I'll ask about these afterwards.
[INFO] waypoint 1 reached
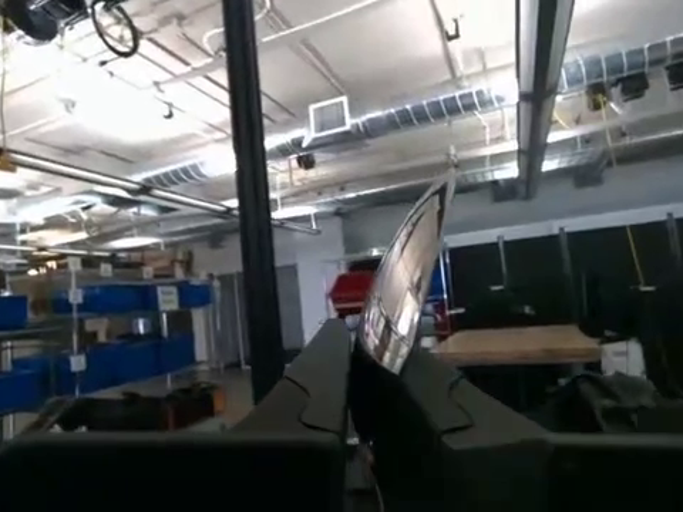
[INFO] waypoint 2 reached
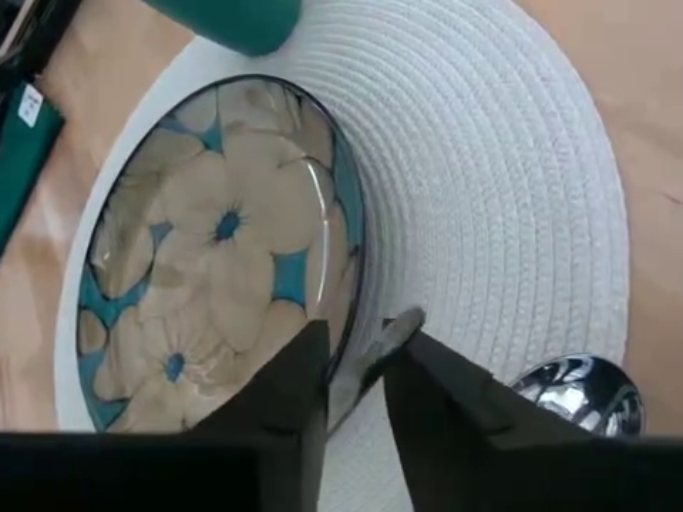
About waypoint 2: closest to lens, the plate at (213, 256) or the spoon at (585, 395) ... The spoon
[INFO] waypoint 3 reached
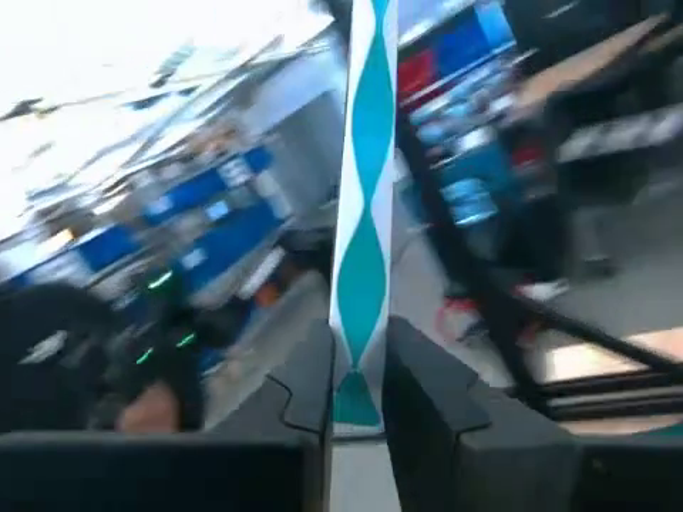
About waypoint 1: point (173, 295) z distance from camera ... 4.1 m
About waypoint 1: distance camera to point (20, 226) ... 4.3 m
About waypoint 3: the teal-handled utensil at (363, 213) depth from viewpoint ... 0.1 m
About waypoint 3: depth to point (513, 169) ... 2.4 m
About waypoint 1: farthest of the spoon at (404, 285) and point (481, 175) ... Point (481, 175)
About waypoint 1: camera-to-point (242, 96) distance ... 0.6 m
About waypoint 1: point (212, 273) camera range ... 4.9 m
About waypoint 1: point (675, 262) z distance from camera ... 3.8 m
